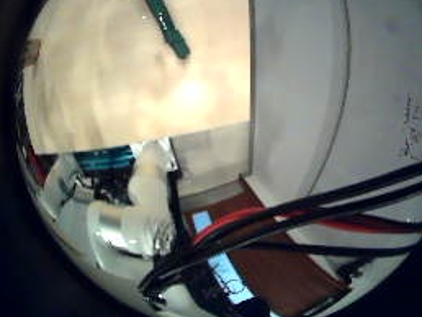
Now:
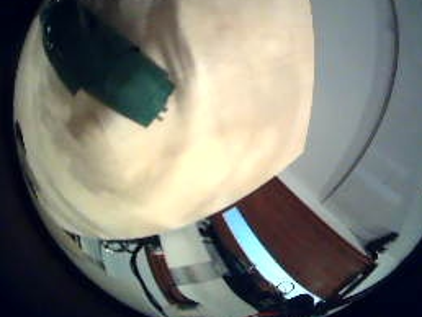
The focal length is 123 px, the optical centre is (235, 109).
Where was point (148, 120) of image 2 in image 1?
[183, 57]
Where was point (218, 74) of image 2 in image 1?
[204, 56]
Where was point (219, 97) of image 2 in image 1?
[203, 63]
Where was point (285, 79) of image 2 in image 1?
[230, 65]
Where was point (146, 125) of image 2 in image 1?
[182, 59]
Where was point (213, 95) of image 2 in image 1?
[201, 62]
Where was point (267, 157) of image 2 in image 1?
[220, 103]
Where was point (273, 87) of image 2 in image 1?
[224, 67]
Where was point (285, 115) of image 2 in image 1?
[230, 82]
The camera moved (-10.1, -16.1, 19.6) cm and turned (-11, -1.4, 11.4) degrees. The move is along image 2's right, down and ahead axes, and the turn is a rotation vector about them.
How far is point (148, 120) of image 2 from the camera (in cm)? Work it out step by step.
Same point in image 1: (183, 57)
Lens distortion: too large to triangulate
Estimated depth ≈ 6.4 cm
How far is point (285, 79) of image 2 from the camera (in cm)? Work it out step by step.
Same point in image 1: (230, 65)
Lens distortion: small
With the camera's turn undone = (230, 65) rotated by (11, 1.4, -11.4) degrees = (221, 38)
Shift in x = 221 - 285 = -64 px
Pixels from centre = 221 - 235 = -14 px
Depth = (focal length × move right - pixels from centre × move ahead) / shift = (123 × (-10.1) - (-14) × 19.6) / (-64) = (-1242.3 - (-274.4)) / (-64) = -967.9 / (-64) = 15.1 cm
